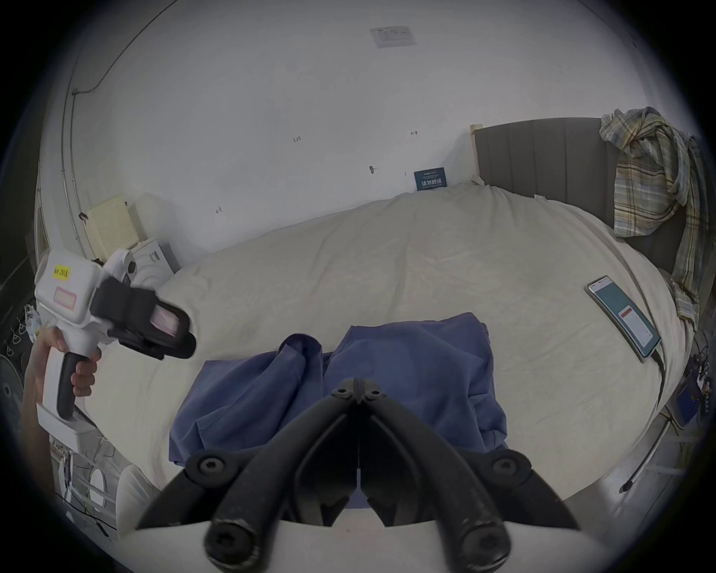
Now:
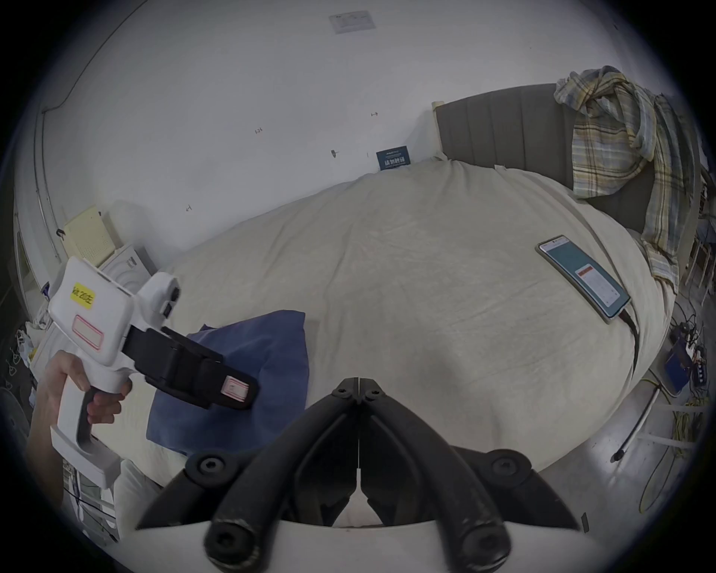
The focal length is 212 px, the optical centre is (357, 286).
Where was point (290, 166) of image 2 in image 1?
[327, 179]
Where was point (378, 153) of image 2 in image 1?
[416, 173]
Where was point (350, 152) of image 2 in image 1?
[388, 169]
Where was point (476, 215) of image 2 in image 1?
[528, 249]
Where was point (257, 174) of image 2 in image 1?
[293, 183]
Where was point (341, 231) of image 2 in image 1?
[392, 254]
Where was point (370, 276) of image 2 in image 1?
[434, 308]
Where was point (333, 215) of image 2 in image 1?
[378, 235]
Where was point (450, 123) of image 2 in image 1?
[490, 148]
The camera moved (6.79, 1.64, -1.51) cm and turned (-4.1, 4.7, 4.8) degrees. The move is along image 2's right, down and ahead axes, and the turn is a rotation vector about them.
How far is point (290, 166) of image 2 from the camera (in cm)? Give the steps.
In image 1: (327, 179)
Lens distortion: too large to triangulate
Depth: about 99.5 cm
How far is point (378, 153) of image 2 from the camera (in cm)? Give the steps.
In image 1: (416, 173)
Lens distortion: too large to triangulate
Depth: about 100.5 cm
